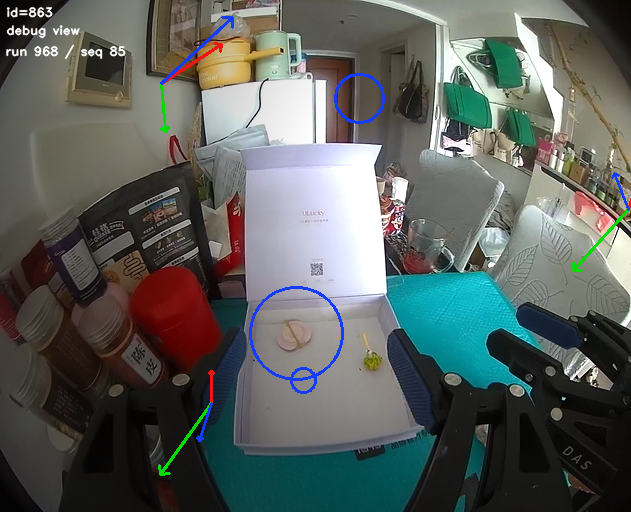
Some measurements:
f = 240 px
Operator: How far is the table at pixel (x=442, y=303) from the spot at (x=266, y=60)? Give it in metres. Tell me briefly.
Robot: Roughly 1.036 m.
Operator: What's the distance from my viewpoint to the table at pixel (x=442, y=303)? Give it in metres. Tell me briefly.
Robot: 0.417 m from the camera.
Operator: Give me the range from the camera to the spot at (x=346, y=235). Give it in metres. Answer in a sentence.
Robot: It's about 0.377 m away.
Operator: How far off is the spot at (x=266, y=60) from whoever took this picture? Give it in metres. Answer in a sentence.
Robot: It's roughly 0.694 m from the lens.
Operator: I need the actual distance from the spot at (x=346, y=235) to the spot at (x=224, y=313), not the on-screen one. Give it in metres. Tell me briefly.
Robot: Around 0.256 m.
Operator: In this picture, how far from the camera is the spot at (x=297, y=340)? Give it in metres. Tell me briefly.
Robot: 0.356 m from the camera.
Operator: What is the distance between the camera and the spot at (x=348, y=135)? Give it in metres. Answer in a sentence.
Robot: I'd say 3.475 m.
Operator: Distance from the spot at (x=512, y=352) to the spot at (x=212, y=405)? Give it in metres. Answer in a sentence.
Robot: It's about 0.146 m.
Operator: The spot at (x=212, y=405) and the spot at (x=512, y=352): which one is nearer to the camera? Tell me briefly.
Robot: the spot at (x=212, y=405)
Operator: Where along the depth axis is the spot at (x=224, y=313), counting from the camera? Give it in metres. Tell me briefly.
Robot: Roughly 0.414 m from the viewpoint.
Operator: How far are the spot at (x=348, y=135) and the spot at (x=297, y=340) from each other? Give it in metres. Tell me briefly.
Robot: Approximately 3.878 m.
